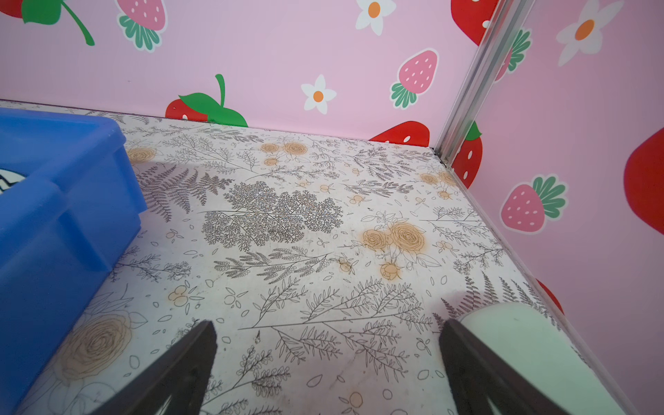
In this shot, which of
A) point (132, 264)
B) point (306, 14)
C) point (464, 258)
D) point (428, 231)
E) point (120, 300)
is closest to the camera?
point (120, 300)

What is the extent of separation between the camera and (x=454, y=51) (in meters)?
0.40

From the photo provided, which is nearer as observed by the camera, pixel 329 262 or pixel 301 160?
pixel 329 262

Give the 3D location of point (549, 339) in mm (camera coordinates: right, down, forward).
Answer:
(142, 83, 150)

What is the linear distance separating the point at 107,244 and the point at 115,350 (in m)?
0.07

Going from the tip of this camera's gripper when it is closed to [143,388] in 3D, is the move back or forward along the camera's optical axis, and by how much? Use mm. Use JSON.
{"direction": "back", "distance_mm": 32}

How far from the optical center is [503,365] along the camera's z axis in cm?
6.8

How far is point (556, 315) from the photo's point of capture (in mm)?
277

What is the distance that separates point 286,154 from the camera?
1.210ft

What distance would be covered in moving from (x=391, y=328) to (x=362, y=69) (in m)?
0.38

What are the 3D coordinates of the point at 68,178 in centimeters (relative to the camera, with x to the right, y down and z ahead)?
(-15.2, -1.3, 13.6)

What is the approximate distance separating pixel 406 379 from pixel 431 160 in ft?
1.12

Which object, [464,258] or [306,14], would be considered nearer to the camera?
[464,258]

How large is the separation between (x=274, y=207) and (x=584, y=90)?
37.7 cm

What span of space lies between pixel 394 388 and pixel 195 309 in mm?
158

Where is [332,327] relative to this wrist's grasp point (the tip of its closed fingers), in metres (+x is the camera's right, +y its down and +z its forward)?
(0.004, 0.044, 0.093)

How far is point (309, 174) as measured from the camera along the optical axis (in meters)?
0.34

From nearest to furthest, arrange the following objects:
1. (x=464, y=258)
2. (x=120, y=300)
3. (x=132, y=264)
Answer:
(x=120, y=300) < (x=132, y=264) < (x=464, y=258)

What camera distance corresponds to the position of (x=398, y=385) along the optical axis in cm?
16.5

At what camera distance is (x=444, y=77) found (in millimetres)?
422

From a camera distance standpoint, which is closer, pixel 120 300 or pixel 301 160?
pixel 120 300

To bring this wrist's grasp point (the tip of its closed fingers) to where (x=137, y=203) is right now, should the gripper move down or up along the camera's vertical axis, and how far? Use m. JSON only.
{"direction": "up", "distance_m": 0.049}

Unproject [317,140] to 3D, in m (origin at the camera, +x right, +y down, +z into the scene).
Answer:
(-0.019, -0.104, 0.421)

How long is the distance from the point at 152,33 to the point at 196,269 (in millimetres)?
378

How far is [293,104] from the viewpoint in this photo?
438mm

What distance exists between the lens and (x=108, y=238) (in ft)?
0.60

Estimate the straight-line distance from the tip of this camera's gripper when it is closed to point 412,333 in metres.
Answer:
0.13
